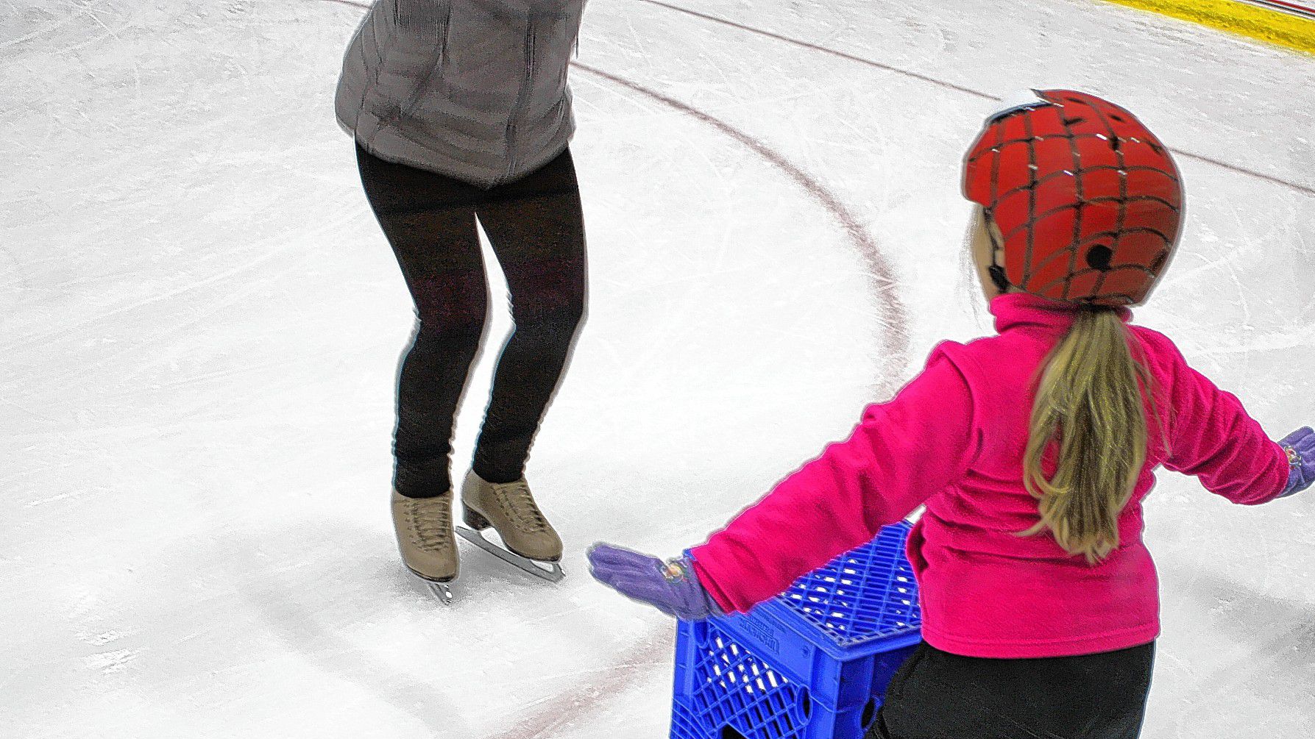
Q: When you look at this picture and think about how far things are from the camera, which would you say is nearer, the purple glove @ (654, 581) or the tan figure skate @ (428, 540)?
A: the purple glove
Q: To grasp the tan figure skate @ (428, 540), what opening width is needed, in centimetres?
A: roughly 9.4 cm
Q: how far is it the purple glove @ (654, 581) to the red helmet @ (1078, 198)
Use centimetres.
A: roughly 62.6 cm
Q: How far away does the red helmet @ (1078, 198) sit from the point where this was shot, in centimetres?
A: roughly 251.1 cm
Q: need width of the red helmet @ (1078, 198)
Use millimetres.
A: roughly 216 mm
